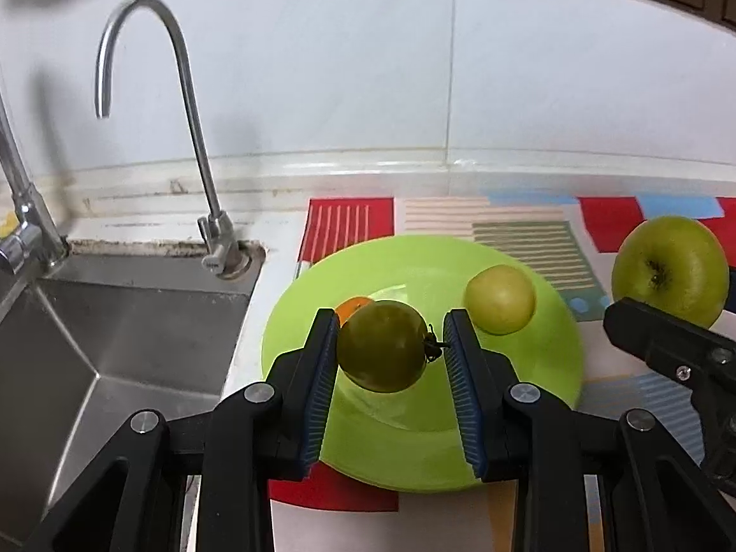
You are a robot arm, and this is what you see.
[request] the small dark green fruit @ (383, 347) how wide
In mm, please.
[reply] roughly 27 millimeters
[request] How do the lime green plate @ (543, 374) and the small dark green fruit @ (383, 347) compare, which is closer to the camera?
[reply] the small dark green fruit
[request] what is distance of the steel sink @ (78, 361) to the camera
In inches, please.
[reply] roughly 10.1 inches
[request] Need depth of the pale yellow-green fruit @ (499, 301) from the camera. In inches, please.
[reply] roughly 9.8 inches
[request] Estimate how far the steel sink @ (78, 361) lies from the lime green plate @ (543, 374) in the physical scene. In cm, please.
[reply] roughly 38.9 centimeters
